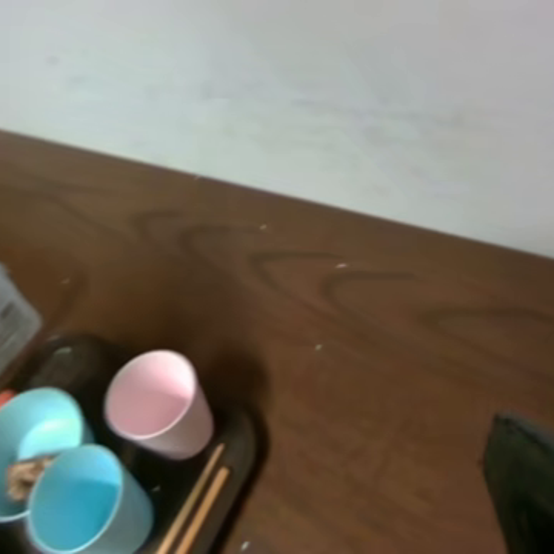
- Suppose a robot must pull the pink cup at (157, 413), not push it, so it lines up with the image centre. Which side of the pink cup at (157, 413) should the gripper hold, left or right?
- Right
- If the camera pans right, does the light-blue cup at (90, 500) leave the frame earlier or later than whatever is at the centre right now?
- Earlier
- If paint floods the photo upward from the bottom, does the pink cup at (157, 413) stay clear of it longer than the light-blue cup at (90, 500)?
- Yes
